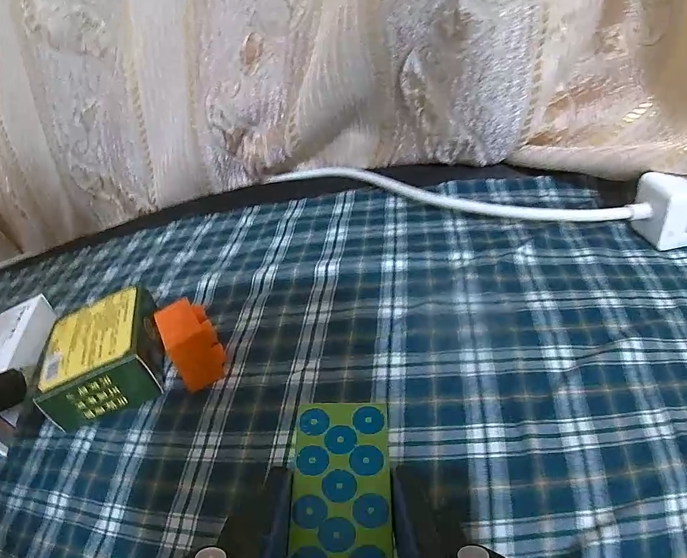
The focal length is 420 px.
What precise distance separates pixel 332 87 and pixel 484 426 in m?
0.244

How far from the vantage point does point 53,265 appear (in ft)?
1.216

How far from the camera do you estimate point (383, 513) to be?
0.099 m

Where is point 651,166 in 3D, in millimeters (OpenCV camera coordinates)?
(200, -88, 215)

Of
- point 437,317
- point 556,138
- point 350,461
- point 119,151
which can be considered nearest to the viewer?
point 350,461

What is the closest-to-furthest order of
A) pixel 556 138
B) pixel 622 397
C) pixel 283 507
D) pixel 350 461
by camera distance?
pixel 283 507 < pixel 350 461 < pixel 622 397 < pixel 556 138

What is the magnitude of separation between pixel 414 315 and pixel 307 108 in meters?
0.187

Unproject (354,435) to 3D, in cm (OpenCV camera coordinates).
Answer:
(0.3, 4.7, 11.8)

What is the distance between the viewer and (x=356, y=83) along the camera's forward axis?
0.269 meters

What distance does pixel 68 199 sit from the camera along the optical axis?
14.76 inches

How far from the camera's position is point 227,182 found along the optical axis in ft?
1.212

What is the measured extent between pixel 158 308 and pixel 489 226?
0.219m

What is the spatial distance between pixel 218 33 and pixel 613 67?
30.3cm

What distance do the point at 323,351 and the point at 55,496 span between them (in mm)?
155

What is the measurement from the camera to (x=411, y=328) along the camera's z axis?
0.636ft

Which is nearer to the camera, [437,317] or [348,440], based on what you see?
[348,440]

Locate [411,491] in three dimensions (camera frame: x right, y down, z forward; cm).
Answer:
(1.8, 5.3, 9.5)

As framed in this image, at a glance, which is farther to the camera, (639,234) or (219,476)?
(639,234)

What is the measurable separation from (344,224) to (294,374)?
0.133 meters

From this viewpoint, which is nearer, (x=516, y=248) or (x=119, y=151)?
(x=516, y=248)

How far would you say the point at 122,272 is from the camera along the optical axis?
307 millimetres

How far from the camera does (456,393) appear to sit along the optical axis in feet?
0.524

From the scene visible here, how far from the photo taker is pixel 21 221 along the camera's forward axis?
1.319ft
